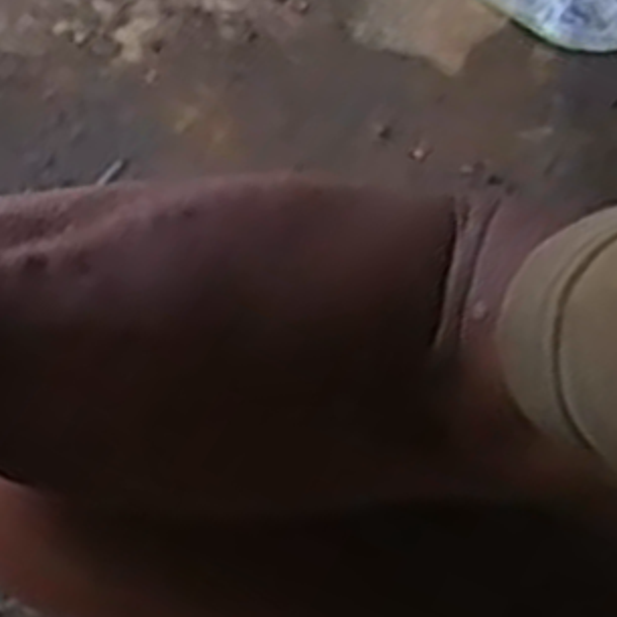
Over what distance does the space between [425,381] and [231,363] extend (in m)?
0.047

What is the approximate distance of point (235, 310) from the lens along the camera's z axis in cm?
37.1

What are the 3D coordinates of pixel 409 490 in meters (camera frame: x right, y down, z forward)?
(0.025, 0.046, 0.409)

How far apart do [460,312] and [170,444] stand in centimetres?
7.7

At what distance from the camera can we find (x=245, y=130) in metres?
0.896

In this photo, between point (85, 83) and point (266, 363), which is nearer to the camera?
point (266, 363)

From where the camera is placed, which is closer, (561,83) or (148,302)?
(148,302)

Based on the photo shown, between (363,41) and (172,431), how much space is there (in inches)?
22.34

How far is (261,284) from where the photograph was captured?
378 millimetres

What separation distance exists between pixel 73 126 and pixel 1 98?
1.81 inches

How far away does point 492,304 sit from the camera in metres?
0.369

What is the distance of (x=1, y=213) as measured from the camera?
375 mm

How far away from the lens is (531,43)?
0.917 m

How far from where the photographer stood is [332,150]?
904 mm

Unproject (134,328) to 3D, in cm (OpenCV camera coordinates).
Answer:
(-4.0, 0.5, 36.5)

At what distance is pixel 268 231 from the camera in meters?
0.383

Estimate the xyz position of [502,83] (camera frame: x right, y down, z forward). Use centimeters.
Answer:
(11.1, -12.9, 90.9)

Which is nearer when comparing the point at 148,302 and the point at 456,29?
the point at 148,302

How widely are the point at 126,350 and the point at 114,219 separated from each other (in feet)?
0.110

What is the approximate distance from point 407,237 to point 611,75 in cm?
54.5

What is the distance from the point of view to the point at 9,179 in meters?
0.885
